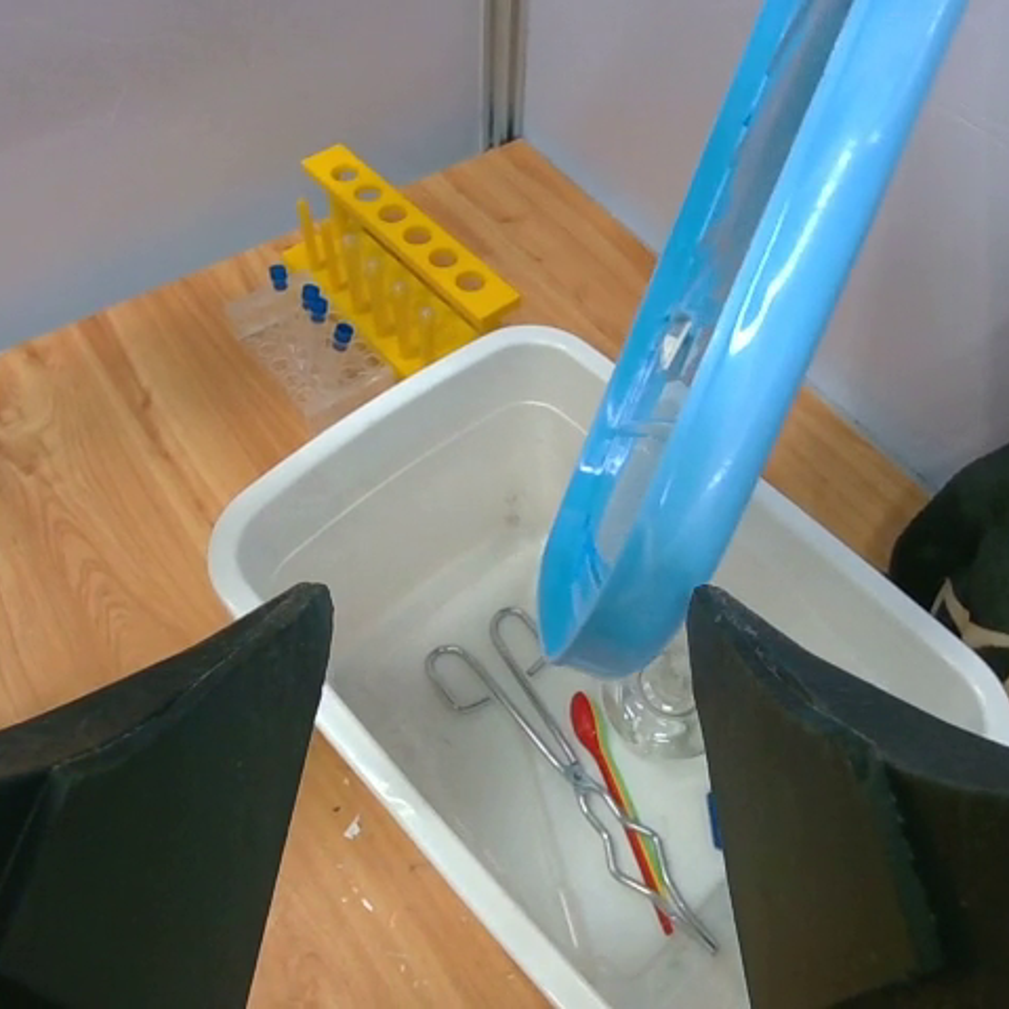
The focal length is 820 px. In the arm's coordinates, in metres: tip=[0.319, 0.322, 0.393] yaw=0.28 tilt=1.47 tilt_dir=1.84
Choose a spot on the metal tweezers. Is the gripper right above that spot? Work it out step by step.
Metal tweezers: pixel (556, 747)
Spot straight below the gripper: (477, 908)
Error right in the picture ~ 0.045 m
Error up in the picture ~ 0.091 m
Picture right, in the arm's axes = (cos(yaw), sin(yaw)) = (cos(0.28), sin(0.28)) = (0.961, 0.276)
Picture up, in the arm's axes = (-sin(yaw), cos(yaw)) = (-0.276, 0.961)
Move = error right * picture right + error up * picture up = 0.045 * (0.961, 0.276) + 0.091 * (-0.276, 0.961) = (0.018, 0.100) m
Target = tip + move = (0.319, 0.322) + (0.018, 0.100) = (0.337, 0.422) m
Length of the move = sqrt(0.018**2 + 0.100**2) = 0.102 m
Lined up (within 0.02 m)? 0.102 >= 0.02, so no
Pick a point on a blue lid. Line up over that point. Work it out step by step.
Blue lid: pixel (835, 74)
Spot straight below the gripper: (477, 908)
Error right in the picture ~ 0.053 m
Error up in the picture ~ 0.073 m
Picture right, in the arm's axes = (cos(yaw), sin(yaw)) = (cos(0.28), sin(0.28)) = (0.961, 0.276)
Picture up, in the arm's axes = (-sin(yaw), cos(yaw)) = (-0.276, 0.961)
Move = error right * picture right + error up * picture up = 0.053 * (0.961, 0.276) + 0.073 * (-0.276, 0.961) = (0.031, 0.085) m
Target = tip + move = (0.319, 0.322) + (0.031, 0.085) = (0.350, 0.407) m
Length of the move = sqrt(0.031**2 + 0.085**2) = 0.090 m
Already lined up (within 0.02 m)? 0.090 >= 0.02, so no
